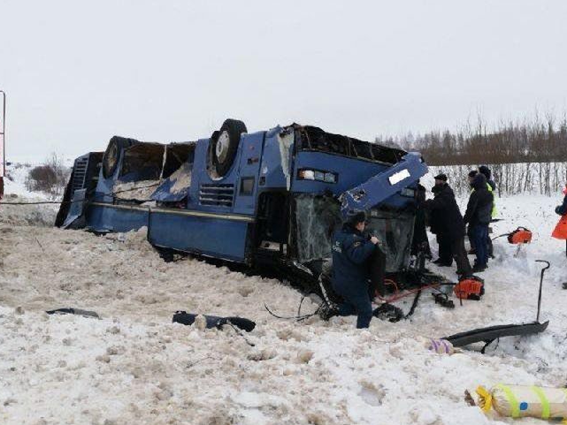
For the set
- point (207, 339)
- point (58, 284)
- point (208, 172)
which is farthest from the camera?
point (208, 172)

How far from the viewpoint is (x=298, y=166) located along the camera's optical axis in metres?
6.59

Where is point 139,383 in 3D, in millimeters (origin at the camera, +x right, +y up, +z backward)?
(-817, -973, -2972)

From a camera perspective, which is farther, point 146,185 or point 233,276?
point 146,185

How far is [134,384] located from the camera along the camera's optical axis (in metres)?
2.95

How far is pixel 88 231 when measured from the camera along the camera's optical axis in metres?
10.9

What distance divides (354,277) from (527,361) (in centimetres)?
185

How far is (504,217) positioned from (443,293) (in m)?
6.62

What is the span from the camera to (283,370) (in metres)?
3.36

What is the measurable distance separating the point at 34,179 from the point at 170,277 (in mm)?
41142

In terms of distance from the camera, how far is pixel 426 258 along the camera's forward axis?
27.1 ft

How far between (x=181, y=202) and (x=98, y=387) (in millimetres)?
5851

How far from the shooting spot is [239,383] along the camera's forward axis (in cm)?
311

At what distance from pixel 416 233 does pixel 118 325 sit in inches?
198

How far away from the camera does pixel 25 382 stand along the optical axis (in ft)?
9.49

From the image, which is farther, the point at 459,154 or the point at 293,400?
the point at 459,154

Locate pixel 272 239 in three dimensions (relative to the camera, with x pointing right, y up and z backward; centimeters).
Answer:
(-16, -35, -708)

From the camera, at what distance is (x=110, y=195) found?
10.5 m

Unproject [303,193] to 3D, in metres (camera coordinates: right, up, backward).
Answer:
(0.25, 0.23, -6.68)

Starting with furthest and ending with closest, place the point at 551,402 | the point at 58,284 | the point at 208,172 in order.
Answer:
the point at 208,172, the point at 58,284, the point at 551,402

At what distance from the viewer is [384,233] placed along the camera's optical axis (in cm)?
738

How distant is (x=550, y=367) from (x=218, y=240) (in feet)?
14.6

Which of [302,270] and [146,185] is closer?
[302,270]
